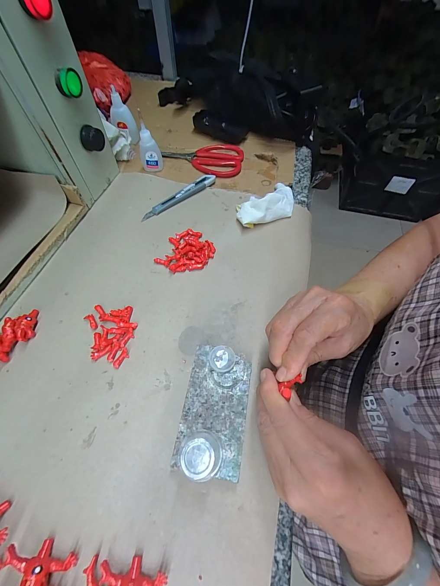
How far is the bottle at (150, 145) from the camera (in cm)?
39.9
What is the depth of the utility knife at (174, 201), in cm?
39.2
